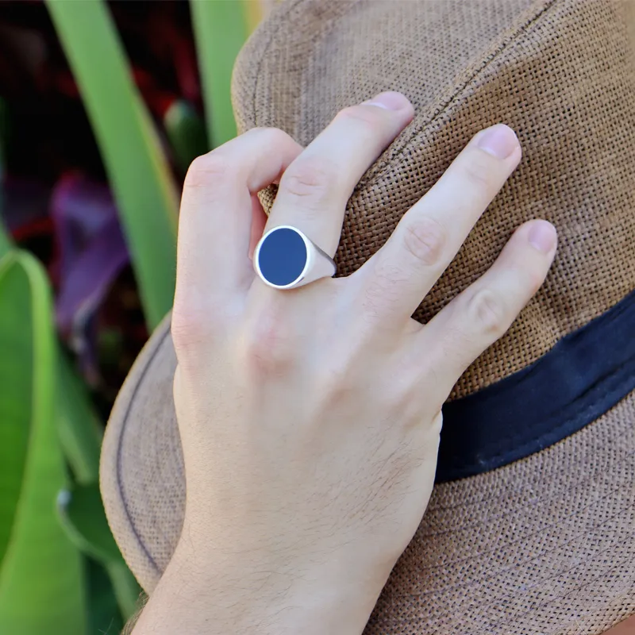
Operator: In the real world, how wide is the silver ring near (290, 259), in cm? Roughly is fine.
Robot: 2 centimeters
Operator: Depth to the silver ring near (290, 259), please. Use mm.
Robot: 235 millimeters
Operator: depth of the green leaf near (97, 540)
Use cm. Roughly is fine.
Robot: 37 centimeters
